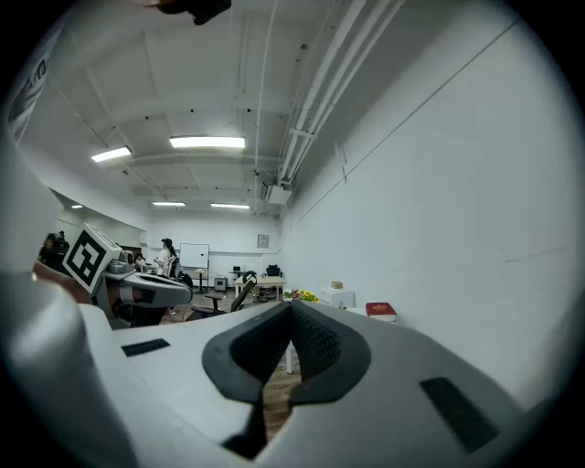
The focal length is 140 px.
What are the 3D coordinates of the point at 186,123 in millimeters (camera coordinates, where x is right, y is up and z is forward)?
(-2114, 2199, 1950)

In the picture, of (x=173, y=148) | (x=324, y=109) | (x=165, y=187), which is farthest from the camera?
(x=165, y=187)

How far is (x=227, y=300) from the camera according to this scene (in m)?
3.692

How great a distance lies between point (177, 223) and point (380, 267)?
6.787 metres

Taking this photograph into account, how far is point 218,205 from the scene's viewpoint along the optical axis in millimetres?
4118

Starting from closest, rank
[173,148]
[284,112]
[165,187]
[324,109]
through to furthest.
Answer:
1. [324,109]
2. [284,112]
3. [173,148]
4. [165,187]

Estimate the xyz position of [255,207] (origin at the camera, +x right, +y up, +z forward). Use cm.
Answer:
(-134.5, 91.8, 500.4)

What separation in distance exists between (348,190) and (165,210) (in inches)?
274.41

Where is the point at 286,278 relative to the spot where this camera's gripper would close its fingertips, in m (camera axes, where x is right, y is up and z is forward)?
(-0.160, -1.438, 4.268)

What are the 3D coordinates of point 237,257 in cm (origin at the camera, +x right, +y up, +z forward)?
(-219.7, -99.7, 532.2)

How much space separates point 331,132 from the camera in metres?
1.939

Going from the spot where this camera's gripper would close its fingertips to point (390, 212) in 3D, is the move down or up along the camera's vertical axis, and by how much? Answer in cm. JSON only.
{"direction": "up", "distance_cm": 21.9}

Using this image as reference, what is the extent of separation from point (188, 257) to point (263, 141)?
507.8 centimetres

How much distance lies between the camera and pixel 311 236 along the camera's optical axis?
264.5 cm

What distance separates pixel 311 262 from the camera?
2596mm

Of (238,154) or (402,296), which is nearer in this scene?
(402,296)

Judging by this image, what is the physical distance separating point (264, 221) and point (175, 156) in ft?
13.005

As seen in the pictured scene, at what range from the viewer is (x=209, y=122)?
6.726 ft

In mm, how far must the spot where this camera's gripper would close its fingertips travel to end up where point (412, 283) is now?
1109

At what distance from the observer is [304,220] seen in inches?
119.35

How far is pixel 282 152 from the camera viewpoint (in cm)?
278.6

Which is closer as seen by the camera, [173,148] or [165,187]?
[173,148]

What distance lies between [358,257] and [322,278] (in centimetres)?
92.6

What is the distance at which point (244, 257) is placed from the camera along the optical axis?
5.396m

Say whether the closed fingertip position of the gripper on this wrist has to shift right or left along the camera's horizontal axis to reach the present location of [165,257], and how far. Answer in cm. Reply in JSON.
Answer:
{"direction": "left", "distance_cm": 261.8}

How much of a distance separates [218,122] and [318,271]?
3.398 meters

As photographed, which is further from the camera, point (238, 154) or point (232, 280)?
point (232, 280)
